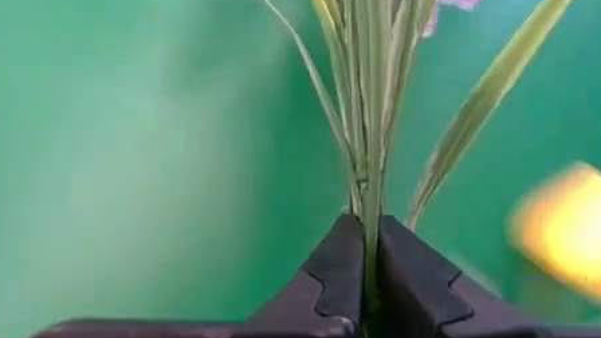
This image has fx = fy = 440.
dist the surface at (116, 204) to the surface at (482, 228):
0.144 metres.
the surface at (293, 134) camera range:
0.173 metres.
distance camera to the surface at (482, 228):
0.182 metres.
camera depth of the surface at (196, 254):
0.152 metres.
